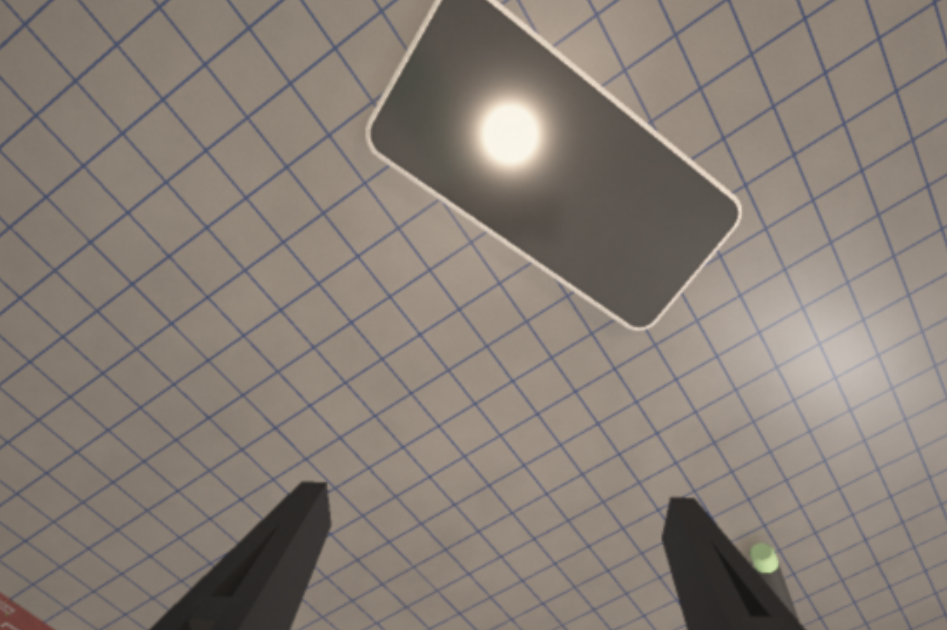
Operator: If I wanted my jaws lined up with the phone, how far would I slide sideways? No need to be exact.
Robot: 15 millimetres to the right.
Operator: What distance separates the phone from the camera? No need to be exact.
Robot: 204 millimetres.
Operator: to point at the marker at (x=772, y=573) how must the gripper move in left right and up down
No need to be exact.
Robot: 144 millimetres to the right, 165 millimetres down.
Operator: Report fingertip-to-pixel (x=733, y=167) range. No need to be exact.
Robot: 182 millimetres.
